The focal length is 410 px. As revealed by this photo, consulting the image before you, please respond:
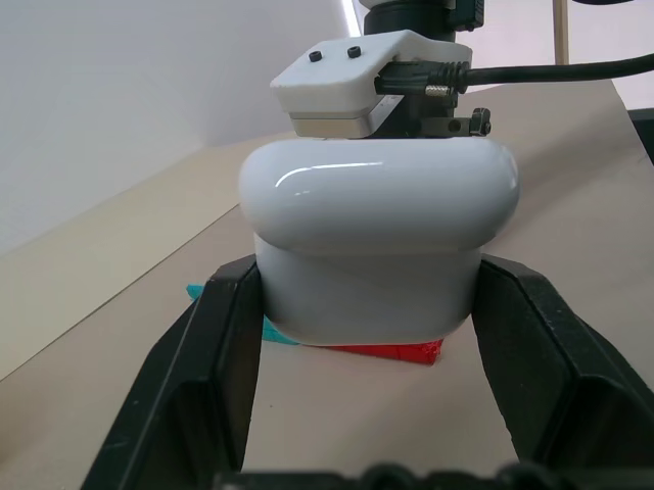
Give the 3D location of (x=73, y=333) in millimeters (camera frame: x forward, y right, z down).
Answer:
(299, -191, 65)

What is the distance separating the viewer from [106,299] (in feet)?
1.100

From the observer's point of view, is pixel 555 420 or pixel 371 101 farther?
pixel 371 101

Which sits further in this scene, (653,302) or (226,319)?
(653,302)

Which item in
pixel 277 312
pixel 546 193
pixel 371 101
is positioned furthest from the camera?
pixel 546 193

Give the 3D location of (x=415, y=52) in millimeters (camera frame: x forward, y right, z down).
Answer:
(157, 35, -77)

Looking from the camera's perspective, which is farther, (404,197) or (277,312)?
(277,312)

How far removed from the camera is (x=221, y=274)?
0.270 ft

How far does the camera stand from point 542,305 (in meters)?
0.070

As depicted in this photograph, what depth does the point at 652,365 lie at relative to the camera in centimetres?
12.8

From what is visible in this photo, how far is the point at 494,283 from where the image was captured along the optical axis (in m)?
0.084

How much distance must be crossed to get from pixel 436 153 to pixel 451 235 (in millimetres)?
14

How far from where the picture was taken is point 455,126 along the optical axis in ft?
0.634

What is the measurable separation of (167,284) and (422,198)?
30.1 centimetres

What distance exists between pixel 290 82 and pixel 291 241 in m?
0.095

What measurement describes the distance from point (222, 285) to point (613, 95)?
49.9cm

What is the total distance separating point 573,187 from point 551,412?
10.10 inches

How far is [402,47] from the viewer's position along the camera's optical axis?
148mm

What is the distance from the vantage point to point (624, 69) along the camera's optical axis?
13.9cm

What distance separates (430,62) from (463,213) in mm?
92

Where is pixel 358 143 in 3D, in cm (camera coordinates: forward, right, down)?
(7.1, 0.5, -1.8)

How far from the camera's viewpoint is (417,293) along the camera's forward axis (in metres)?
0.085

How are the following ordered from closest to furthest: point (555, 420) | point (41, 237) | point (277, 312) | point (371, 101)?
1. point (555, 420)
2. point (277, 312)
3. point (371, 101)
4. point (41, 237)
